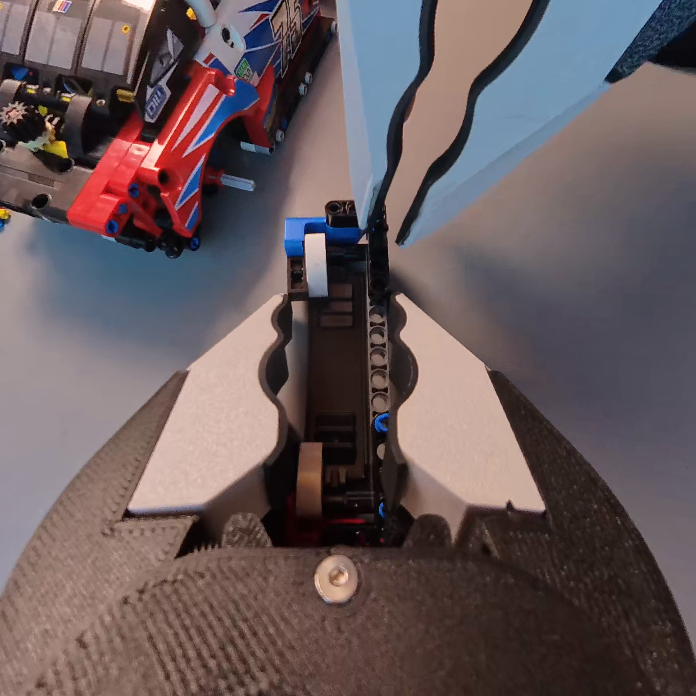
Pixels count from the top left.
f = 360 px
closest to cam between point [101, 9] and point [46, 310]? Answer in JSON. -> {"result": "point [101, 9]"}
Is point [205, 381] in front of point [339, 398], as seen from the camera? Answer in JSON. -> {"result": true}
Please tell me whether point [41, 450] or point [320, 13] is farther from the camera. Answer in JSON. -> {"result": "point [320, 13]"}
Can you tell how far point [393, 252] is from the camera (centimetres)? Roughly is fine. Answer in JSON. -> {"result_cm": 16}
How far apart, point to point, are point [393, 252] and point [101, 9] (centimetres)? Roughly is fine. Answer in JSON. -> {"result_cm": 14}
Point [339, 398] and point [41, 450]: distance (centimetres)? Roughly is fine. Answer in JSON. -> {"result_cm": 13}
